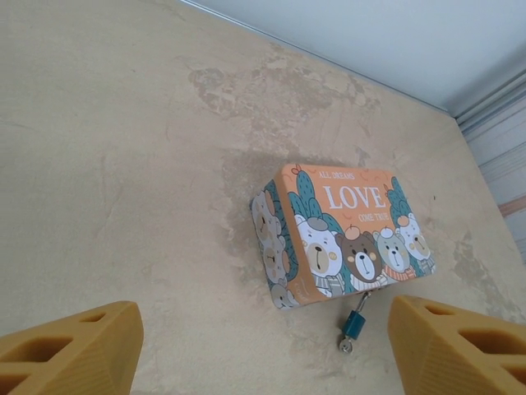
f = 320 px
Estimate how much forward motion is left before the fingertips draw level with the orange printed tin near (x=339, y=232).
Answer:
0.187 m
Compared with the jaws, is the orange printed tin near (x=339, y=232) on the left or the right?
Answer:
right
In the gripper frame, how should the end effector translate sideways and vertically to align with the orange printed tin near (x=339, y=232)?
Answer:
right: 0.072 m, down: 0.092 m
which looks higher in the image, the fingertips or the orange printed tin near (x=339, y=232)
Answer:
the orange printed tin near (x=339, y=232)
